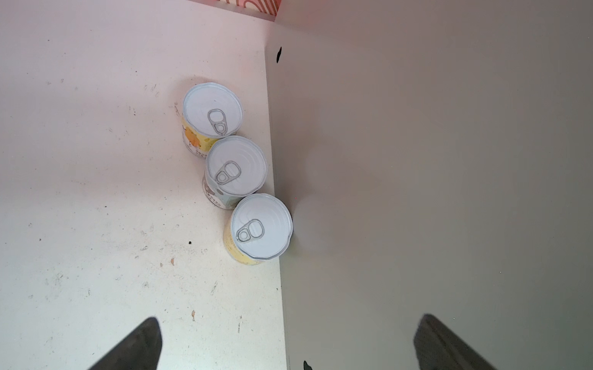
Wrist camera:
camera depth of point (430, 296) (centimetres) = 13.8
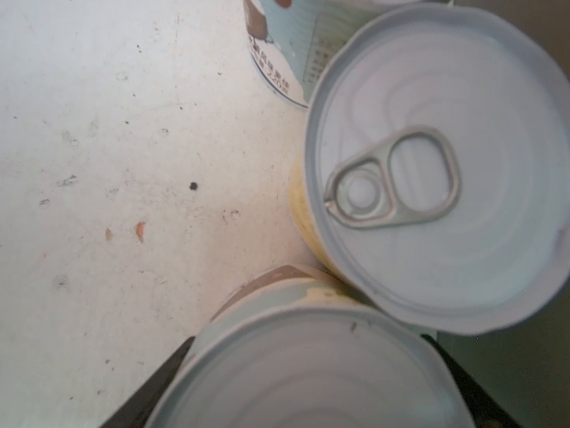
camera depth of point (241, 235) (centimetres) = 11.8
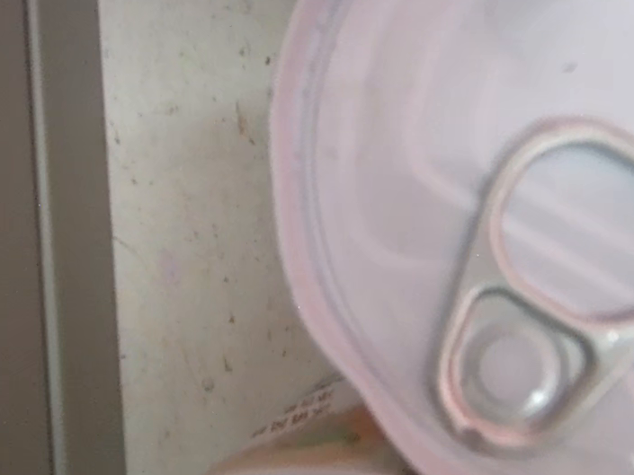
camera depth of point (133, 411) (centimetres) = 13.9
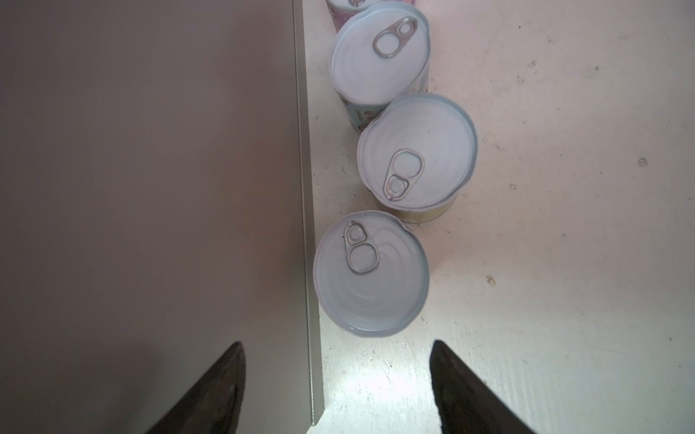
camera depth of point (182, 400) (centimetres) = 6.6
